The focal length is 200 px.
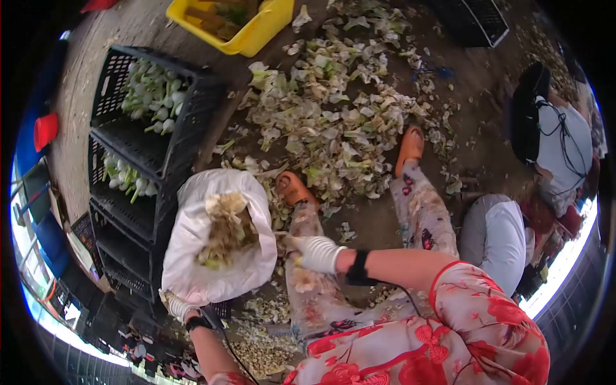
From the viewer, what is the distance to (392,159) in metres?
0.807

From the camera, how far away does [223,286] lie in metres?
0.496

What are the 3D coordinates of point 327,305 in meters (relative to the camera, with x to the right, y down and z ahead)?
(0.036, 0.252, 0.440)

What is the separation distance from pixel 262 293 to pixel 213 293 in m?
0.872

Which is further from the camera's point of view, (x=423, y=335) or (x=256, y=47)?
(x=256, y=47)

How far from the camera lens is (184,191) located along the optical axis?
0.612m

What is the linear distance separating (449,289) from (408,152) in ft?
2.234

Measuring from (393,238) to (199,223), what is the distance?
102.3 cm

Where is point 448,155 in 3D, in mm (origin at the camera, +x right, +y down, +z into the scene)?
(714, -255, 833)

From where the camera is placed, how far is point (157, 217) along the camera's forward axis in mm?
490

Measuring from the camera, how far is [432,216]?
48.6cm

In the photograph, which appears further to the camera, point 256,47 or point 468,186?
point 468,186

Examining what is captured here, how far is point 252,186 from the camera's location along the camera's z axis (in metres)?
0.637

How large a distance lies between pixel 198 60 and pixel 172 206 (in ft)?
1.806

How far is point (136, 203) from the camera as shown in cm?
56.1

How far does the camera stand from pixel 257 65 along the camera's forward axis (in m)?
0.481

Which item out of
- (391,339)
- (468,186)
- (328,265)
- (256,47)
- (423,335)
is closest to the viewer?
(423,335)

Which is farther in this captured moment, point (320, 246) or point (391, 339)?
point (320, 246)

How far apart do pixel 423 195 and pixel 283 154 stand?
541 mm

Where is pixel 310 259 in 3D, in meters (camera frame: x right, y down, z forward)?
(-0.004, 0.111, 0.382)

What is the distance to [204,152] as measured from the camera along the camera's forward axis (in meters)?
0.636

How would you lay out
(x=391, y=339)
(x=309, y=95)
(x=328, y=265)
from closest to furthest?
(x=391, y=339) < (x=328, y=265) < (x=309, y=95)

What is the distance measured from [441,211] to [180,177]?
0.859 metres
